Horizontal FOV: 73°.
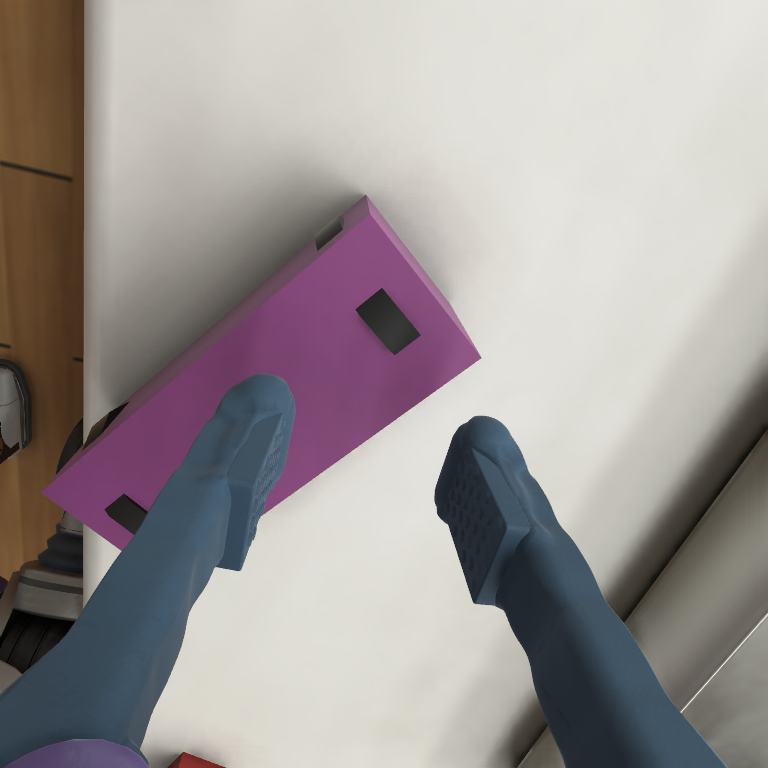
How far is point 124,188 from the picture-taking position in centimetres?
18.7

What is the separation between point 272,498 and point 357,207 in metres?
0.103

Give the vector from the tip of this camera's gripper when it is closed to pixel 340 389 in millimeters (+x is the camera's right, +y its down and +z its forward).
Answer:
(-9, -15, 26)

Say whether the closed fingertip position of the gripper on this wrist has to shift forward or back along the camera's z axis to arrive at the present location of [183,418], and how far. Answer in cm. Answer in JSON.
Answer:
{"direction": "forward", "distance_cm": 2.7}

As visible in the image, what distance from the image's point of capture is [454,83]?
0.178 meters

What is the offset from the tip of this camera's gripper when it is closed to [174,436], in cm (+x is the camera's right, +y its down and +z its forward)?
(-6.2, 0.0, 3.0)

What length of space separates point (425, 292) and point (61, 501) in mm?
138

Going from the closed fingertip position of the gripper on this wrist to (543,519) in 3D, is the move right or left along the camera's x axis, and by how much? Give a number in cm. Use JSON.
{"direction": "right", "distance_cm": 3.8}

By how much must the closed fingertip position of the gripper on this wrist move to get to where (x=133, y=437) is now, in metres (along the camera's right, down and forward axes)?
(-0.075, 0.000, 0.029)

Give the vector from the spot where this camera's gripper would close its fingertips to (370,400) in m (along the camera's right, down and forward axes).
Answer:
(0.000, -0.011, 0.028)

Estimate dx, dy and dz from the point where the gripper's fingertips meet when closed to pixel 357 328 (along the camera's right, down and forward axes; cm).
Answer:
(-0.4, -3.3, 1.8)

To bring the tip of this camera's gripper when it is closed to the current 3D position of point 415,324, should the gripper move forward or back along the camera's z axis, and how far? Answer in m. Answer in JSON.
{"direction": "forward", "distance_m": 0.018}

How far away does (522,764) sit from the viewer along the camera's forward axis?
0.342m

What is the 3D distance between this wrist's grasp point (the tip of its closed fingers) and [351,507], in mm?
125

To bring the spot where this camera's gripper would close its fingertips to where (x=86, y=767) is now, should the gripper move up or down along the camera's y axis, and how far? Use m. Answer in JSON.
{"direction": "down", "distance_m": 0.019}

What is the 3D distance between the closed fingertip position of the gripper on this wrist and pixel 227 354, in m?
0.053

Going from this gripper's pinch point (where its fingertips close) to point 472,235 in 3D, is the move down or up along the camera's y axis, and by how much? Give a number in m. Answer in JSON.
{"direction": "up", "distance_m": 0.074}

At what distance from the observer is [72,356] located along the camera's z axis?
3.300ft

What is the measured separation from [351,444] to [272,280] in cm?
6.5

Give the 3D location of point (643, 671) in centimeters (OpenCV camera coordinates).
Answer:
(3.9, 4.3, 7.8)
